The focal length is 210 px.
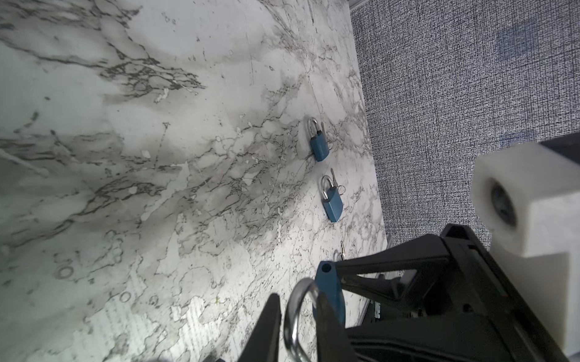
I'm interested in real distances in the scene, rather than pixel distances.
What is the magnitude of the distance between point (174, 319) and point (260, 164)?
0.14 m

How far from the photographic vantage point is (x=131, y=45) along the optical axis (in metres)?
0.14

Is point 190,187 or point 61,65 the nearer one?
point 61,65

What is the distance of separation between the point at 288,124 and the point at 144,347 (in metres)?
0.24

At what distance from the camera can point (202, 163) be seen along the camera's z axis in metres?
0.17

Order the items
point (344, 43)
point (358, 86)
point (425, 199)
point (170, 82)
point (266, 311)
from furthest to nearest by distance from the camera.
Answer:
point (425, 199) → point (358, 86) → point (344, 43) → point (170, 82) → point (266, 311)

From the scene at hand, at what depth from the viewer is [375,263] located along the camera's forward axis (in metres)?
0.13

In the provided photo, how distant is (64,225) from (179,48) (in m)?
0.14

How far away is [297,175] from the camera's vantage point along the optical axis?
11.10 inches

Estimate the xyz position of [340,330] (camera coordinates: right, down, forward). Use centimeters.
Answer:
(1.7, 4.8, 6.9)

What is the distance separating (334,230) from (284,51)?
0.886 feet

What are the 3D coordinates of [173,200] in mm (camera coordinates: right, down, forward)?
(-83, 14, 150)

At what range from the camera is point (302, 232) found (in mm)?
275

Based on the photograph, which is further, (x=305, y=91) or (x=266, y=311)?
(x=305, y=91)

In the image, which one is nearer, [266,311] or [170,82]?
[266,311]

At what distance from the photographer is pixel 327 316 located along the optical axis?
7.5 centimetres

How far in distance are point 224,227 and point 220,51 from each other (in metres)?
0.15

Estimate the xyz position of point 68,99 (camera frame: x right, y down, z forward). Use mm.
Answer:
(-117, -41, 115)

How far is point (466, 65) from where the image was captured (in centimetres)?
53.4

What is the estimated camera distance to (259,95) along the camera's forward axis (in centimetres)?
24.0

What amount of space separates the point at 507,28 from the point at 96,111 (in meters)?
0.79

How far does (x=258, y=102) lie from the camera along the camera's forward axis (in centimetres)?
23.7

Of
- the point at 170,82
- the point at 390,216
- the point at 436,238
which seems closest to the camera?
the point at 436,238
